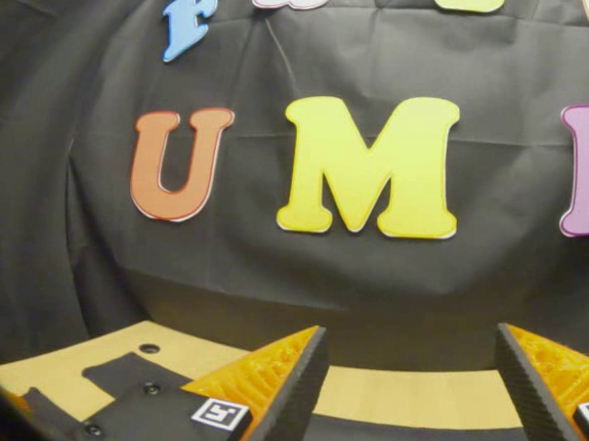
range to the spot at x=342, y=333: 61.7 centimeters
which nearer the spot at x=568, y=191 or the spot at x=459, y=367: The spot at x=568, y=191
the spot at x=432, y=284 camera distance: 55.9 centimeters
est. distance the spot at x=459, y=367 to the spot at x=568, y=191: 48.4 centimeters
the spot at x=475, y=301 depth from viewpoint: 54.4 centimeters
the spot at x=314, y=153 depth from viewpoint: 61.1 centimeters
